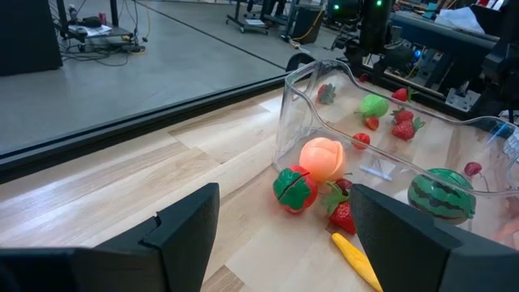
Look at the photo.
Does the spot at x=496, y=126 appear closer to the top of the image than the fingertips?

yes

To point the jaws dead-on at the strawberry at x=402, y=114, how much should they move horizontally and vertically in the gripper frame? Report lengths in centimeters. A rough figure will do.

right: 22 cm, down: 4 cm

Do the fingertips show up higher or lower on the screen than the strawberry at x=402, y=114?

lower

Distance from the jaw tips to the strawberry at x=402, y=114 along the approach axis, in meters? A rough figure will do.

0.33 m

